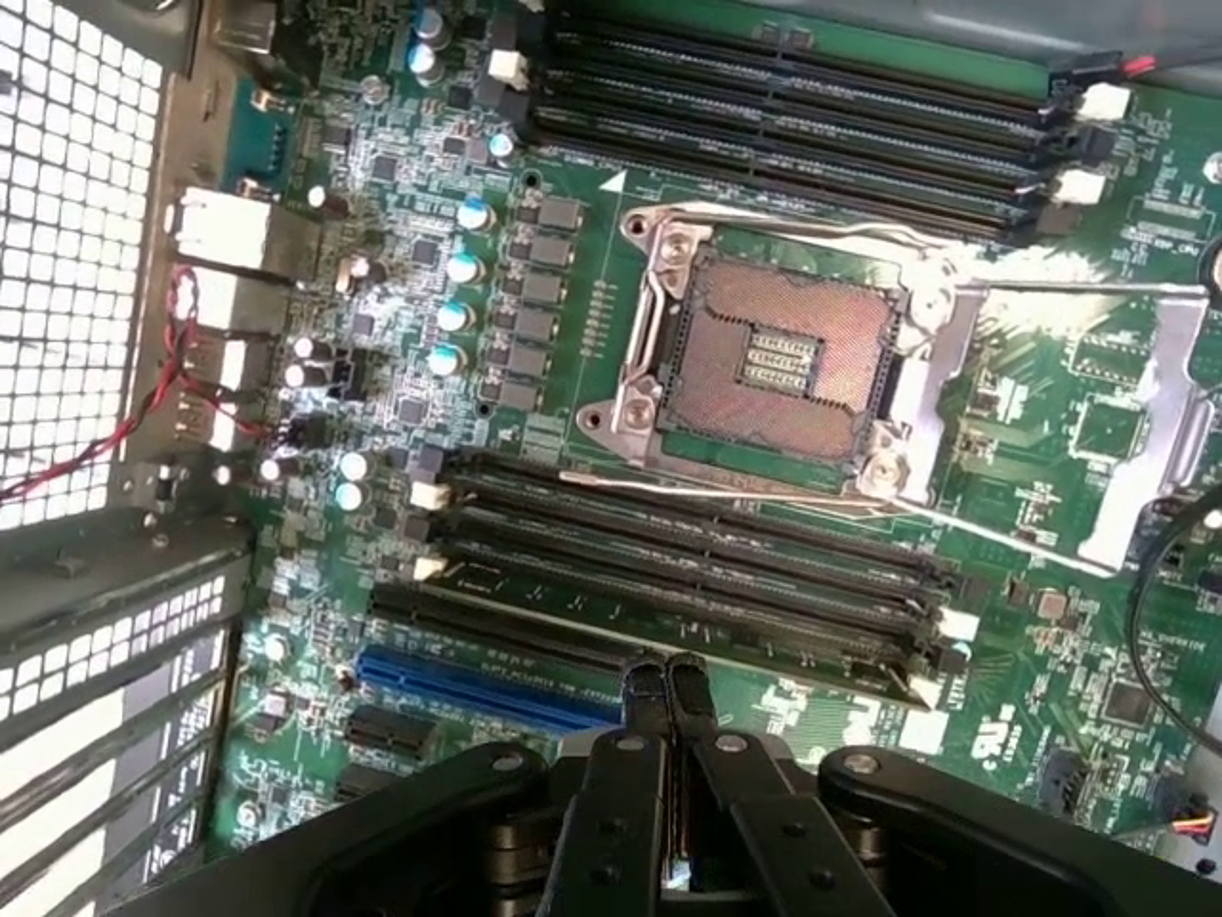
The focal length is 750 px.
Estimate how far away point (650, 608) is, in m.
0.214
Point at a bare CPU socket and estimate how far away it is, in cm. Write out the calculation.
Location: (774, 354)
Opposite edges: (677, 337), (880, 381)
Size in the image = sqrt((880 - 677)^2 + (381 - 337)^2) = 208 px
Physical size ≈ 5.7 cm
Distance from the camera = focal length * physical size / size in the image = 750 * 5.7 / 208 = 20.6 cm
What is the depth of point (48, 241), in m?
0.159
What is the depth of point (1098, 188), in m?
0.180
